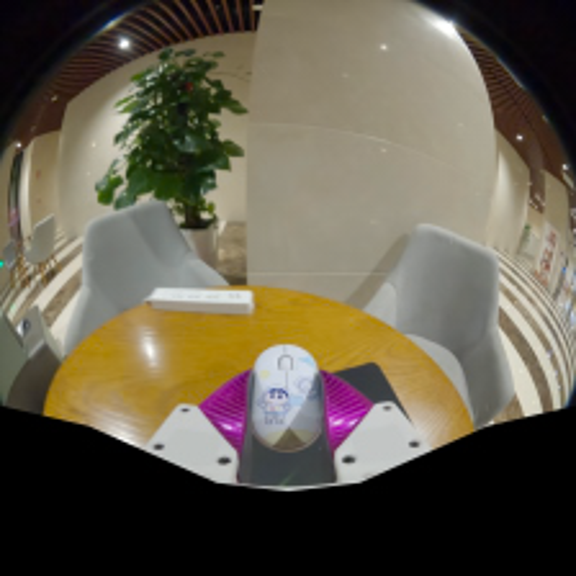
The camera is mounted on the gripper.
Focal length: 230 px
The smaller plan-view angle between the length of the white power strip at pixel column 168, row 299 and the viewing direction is 86°.
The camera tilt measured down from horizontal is 34°.
